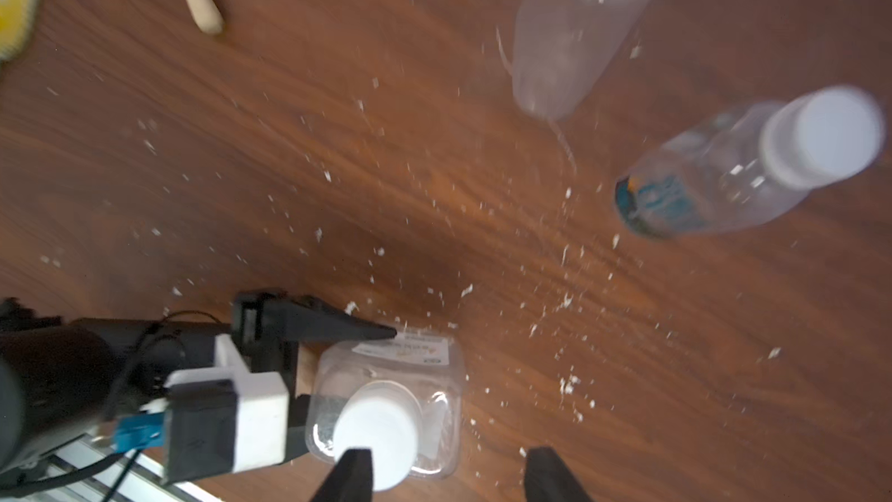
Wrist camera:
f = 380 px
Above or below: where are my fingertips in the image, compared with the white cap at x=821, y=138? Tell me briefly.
The fingertips appear below the white cap at x=821, y=138 in the image.
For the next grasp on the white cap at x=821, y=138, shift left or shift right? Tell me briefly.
Right, I think.
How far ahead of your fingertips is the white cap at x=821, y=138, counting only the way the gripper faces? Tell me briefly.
About 116 millimetres, forward only.
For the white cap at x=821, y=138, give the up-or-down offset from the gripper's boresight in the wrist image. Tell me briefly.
You need 55 millimetres up.
